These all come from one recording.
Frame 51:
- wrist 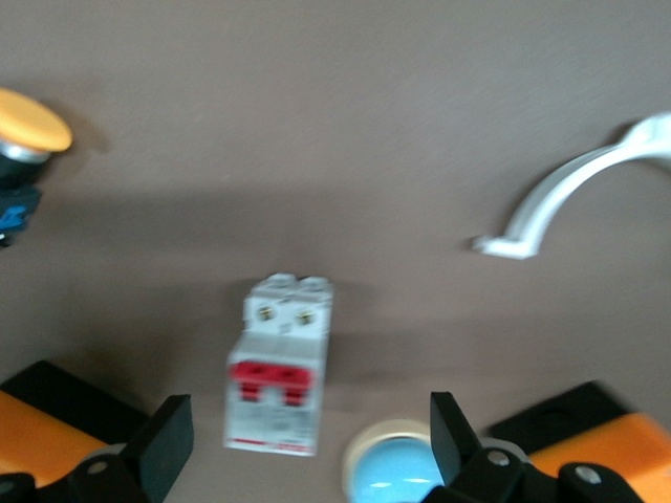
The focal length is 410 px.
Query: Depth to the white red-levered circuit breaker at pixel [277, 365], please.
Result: About 16.1 centimetres.
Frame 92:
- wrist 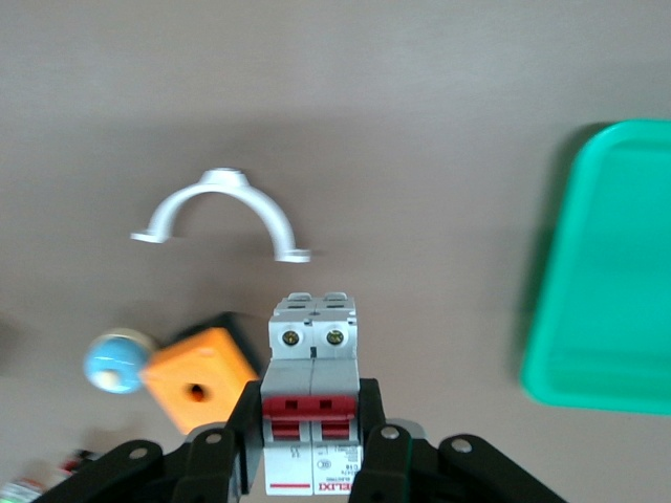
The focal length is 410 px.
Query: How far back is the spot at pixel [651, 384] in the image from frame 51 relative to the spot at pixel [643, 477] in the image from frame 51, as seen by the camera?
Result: About 5.7 centimetres.
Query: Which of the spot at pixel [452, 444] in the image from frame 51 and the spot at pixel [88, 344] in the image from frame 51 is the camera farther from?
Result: The spot at pixel [88, 344] in the image from frame 51.
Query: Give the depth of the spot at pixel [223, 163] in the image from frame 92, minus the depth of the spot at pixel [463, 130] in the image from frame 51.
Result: 14.7 centimetres.
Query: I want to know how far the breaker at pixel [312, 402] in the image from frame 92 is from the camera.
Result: About 14.1 centimetres.
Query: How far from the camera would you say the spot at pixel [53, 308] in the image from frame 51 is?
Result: About 23.2 centimetres.
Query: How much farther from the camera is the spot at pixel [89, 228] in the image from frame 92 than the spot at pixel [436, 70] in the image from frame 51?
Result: 17.8 centimetres.
